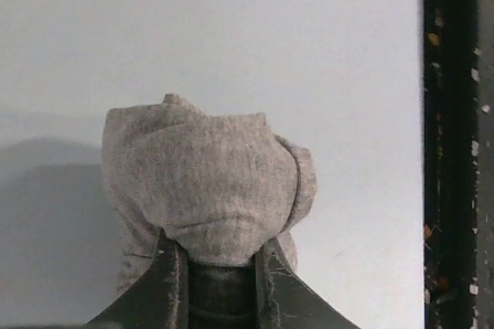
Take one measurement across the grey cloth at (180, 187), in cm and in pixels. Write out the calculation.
True size ~ 5.6 cm
Edge pixels: (108, 196), (313, 171)
Size in pixels = sqrt((313 - 108)**2 + (196 - 171)**2) = 207 px
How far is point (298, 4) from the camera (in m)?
0.188
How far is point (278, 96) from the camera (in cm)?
19.0
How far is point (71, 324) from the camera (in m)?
0.172
